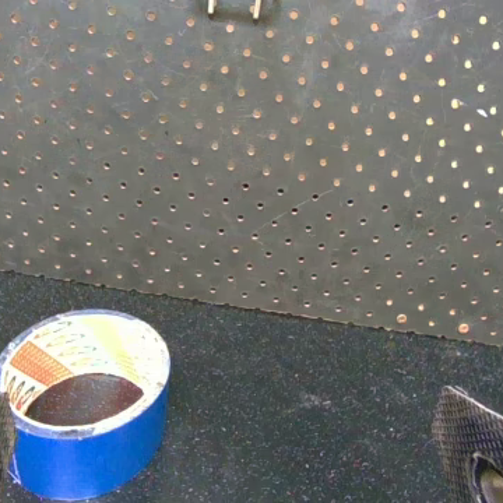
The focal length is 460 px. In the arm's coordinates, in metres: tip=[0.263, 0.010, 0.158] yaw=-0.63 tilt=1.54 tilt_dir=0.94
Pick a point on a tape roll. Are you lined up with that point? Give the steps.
Tape roll: at (77, 460)
Where the gripper would land if lowered vertically: below the image
Gap right in the image ≈ -0.055 m
Gap up in the image ≈ 0.062 m
Image right, in the arm's axes = (cos(yaw), sin(yaw)) = (cos(-0.63), sin(-0.63)) = (0.808, -0.589)
Image up, in the arm's axes = (-sin(yaw), cos(yaw)) = (0.589, 0.808)
Move = gap right × image right + gap up × image up = -0.055 × (0.808, -0.589) + 0.062 × (0.589, 0.808) = (-0.008, 0.082) m
Target = tip + move = (0.263, 0.010) + (-0.008, 0.082) = (0.255, 0.092) m
Distance to move = √((-0.008)² + 0.082²) = 0.082 m
Lined up (within 0.02 m)? 0.082 ≥ 0.02, so no
